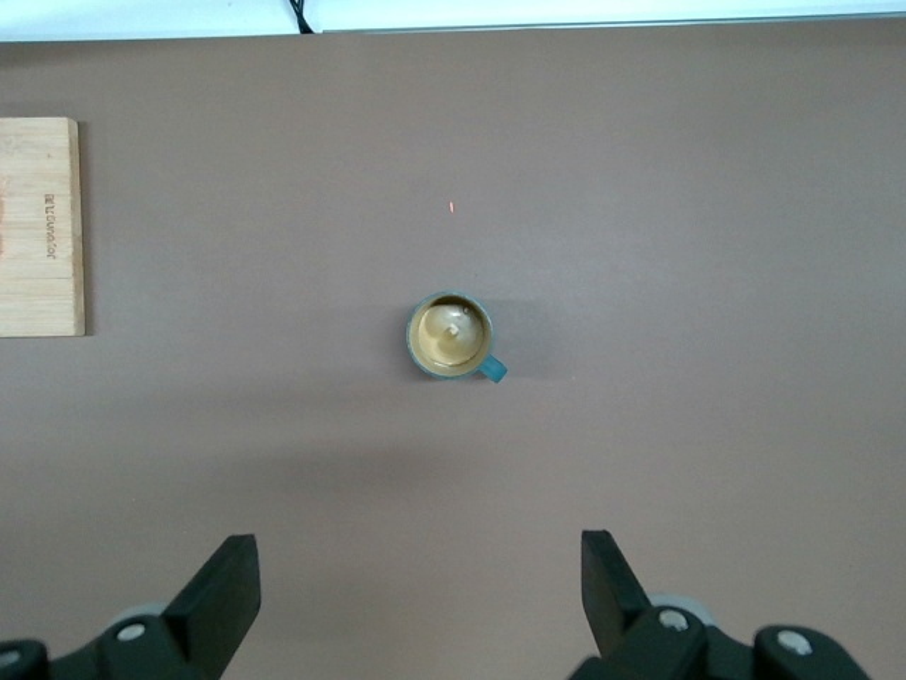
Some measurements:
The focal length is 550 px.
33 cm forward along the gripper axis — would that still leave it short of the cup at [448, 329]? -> Yep
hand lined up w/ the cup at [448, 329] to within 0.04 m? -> Yep
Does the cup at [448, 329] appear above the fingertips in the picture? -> Yep
